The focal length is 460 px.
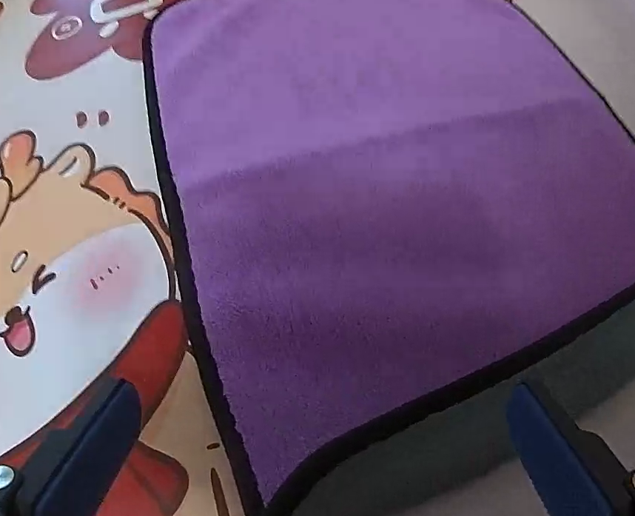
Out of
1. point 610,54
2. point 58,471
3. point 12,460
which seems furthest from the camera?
point 610,54

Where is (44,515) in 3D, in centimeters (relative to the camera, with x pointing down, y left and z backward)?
(4.6, 4.9, -6.1)

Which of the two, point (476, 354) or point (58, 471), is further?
point (476, 354)

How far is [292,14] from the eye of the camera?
27.9cm

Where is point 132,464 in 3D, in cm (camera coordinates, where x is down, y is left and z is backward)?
(8.1, 7.3, -15.5)

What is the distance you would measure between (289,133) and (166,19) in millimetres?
143

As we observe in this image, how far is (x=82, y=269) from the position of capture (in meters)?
0.192

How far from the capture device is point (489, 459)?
157 mm

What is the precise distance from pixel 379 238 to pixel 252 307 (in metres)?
0.064

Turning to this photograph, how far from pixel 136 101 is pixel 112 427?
8.06 inches

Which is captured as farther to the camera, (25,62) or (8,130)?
(25,62)

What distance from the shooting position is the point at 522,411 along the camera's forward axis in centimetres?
10.3

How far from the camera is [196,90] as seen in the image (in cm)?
24.0

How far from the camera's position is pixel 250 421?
16.2 centimetres

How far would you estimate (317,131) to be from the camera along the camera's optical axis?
0.752 feet

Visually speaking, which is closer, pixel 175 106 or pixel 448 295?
pixel 448 295

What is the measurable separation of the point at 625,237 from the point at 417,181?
12.5 cm

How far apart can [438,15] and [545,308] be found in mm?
224

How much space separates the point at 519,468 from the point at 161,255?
0.181m

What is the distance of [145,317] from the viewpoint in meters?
0.184

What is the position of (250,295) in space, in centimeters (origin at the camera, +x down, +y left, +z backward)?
(1.6, 2.8, -18.6)

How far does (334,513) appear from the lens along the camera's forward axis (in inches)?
5.38

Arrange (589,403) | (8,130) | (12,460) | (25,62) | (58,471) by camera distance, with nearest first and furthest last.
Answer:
1. (58,471)
2. (12,460)
3. (589,403)
4. (8,130)
5. (25,62)
